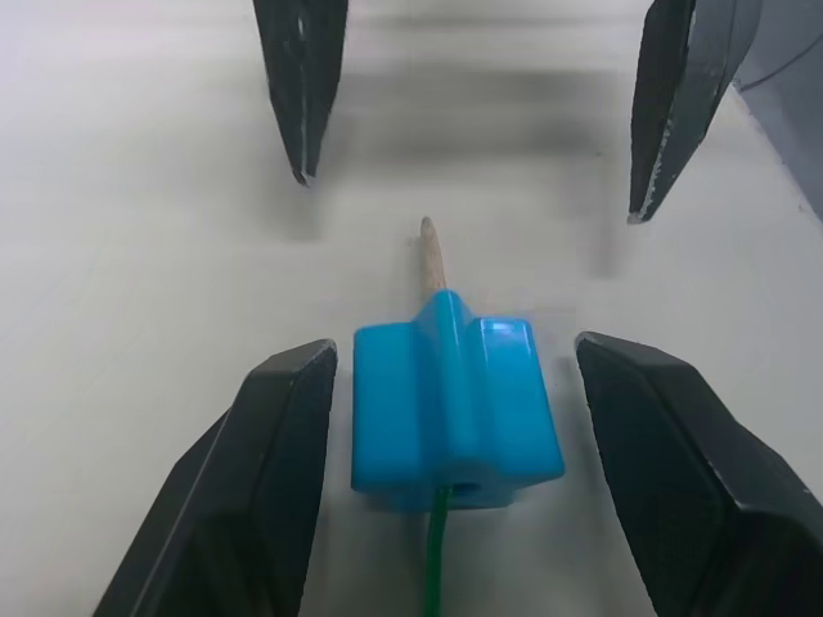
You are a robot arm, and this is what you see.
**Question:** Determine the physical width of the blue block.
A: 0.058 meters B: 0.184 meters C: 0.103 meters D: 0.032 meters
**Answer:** D

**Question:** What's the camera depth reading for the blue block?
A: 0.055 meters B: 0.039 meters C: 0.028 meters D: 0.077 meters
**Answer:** D

